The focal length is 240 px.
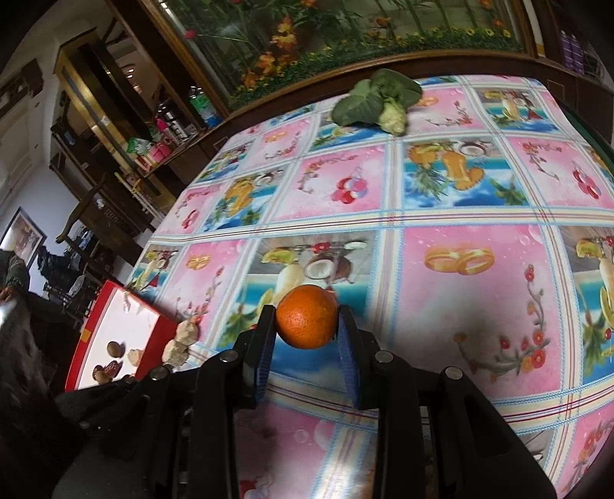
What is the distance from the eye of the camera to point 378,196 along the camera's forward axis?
21.3 centimetres

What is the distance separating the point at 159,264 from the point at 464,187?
422mm

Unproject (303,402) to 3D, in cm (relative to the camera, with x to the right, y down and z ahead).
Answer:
(0.0, 9.6, 13.0)

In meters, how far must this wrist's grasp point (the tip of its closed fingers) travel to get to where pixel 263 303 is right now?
0.076

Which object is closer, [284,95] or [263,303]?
[263,303]

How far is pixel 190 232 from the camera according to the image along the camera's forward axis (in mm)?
350

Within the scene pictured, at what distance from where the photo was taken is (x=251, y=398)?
6.6 cm

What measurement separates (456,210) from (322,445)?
0.197m

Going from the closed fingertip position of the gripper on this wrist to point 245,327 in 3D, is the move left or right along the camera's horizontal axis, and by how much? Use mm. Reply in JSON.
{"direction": "left", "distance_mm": 50}

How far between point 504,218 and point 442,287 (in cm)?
8.5

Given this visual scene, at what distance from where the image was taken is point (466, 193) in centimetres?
16.8

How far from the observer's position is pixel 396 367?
71 mm

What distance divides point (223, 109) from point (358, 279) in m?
1.447

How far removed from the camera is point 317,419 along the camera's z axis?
0.119 metres

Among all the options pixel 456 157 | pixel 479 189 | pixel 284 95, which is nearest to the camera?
pixel 479 189

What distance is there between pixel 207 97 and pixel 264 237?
1.364m

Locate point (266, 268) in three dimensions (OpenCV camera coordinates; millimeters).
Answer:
(-36, 14, 221)

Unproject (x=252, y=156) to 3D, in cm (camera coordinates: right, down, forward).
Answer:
(-10.3, -19.3, 43.4)

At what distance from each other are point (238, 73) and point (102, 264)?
362.0 cm

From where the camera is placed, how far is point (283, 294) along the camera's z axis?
0.636ft

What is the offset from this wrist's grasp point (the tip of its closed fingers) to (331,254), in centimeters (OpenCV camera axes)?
(2.2, -3.6, 6.6)

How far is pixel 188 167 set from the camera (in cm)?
142.3

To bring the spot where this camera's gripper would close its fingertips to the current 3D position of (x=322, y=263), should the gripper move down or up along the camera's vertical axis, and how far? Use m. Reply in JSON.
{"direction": "up", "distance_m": 0.028}

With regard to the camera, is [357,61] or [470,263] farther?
[357,61]

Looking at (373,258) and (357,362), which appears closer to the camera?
(357,362)

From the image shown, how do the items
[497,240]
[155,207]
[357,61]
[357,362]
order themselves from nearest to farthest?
[357,362], [497,240], [357,61], [155,207]

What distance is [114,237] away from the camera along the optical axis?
917 mm
